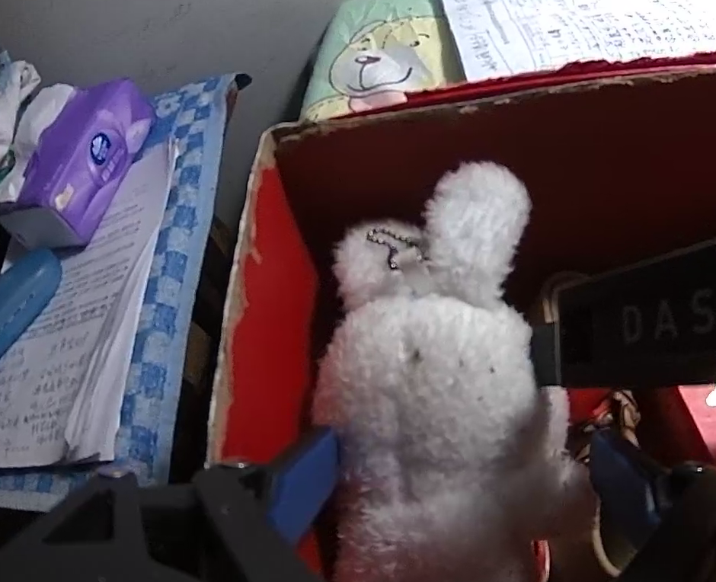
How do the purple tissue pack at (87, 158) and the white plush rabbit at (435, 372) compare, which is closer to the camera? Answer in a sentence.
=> The white plush rabbit is the nearer one.
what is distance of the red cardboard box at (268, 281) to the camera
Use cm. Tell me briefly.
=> Around 17.1 centimeters.
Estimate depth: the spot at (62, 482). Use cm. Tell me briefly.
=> Roughly 31.6 centimeters.
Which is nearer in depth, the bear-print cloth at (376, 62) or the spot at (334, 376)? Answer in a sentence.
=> That would be the spot at (334, 376).
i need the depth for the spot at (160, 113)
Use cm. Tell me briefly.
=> 52.2 centimeters from the camera.
